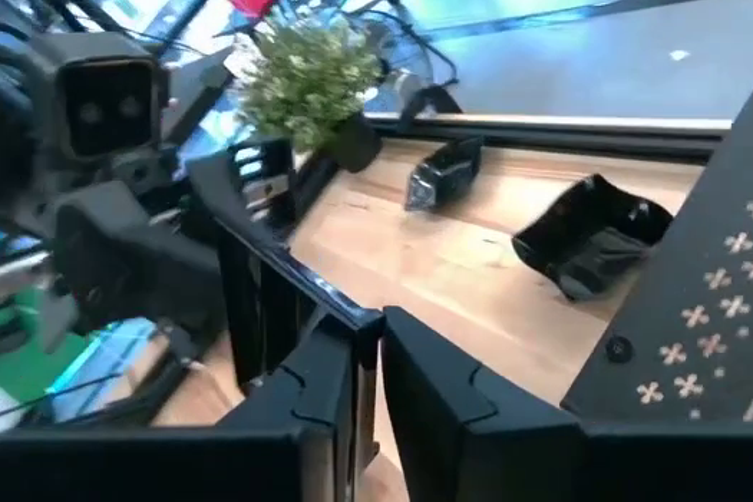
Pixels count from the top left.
Operator: You're trying to reach the thin dark mini plate near (268, 296). Move left or right?
Robot: left
